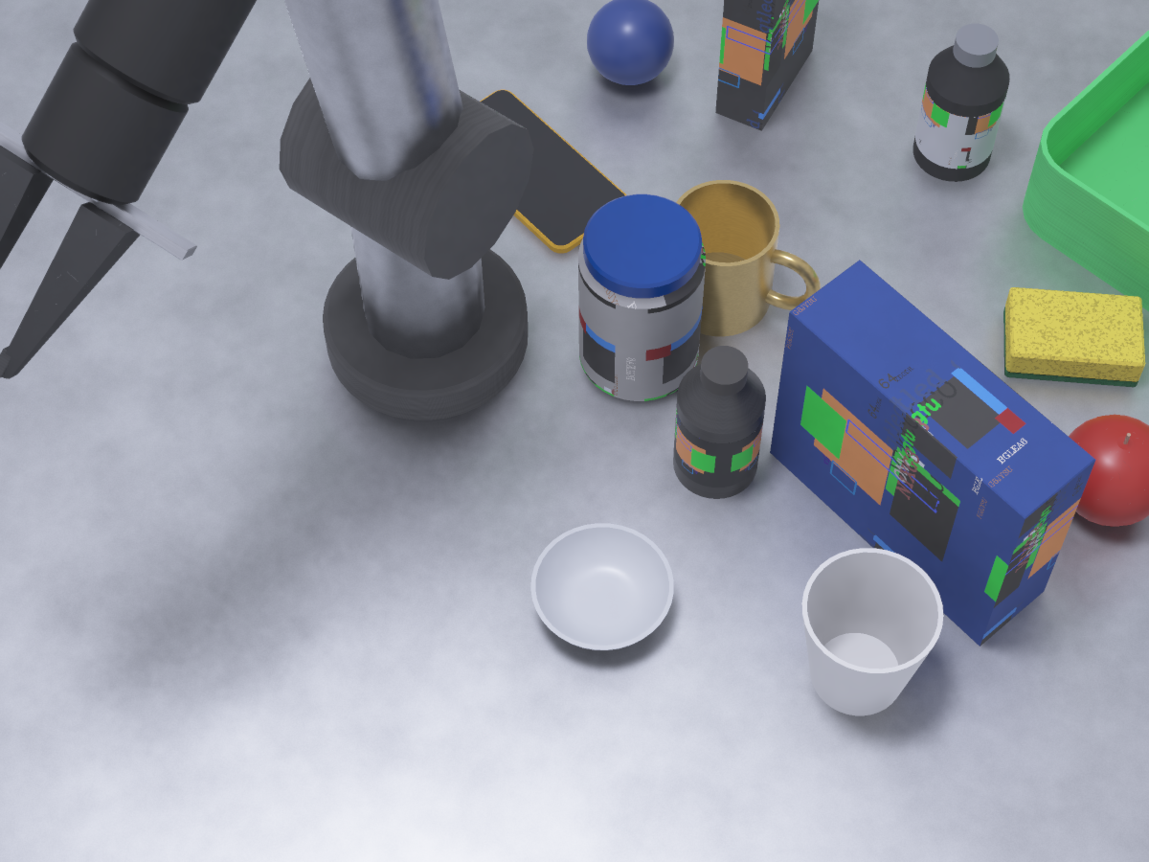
Checking: how far is the bottle seen at (961, 106) from my camera right now? Answer: Approximately 1.47 m
In this picture, how far from the camera is the mug seen at (734, 238)? Answer: Approximately 1.48 m
If I'm looking through this camera, how far away is the spot at (911, 515)? Answer: Approximately 1.30 m
Straight-line distance, the bowl seen at (602, 586) to the mug seen at (734, 238)? Answer: Approximately 0.29 m
Based on this photo, what's the distance between the box seen at (925, 449) and the bottle seen at (961, 106)? Answer: Approximately 0.34 m
What's the camera's distance to the bowl seen at (602, 586)? Answer: Approximately 1.35 m
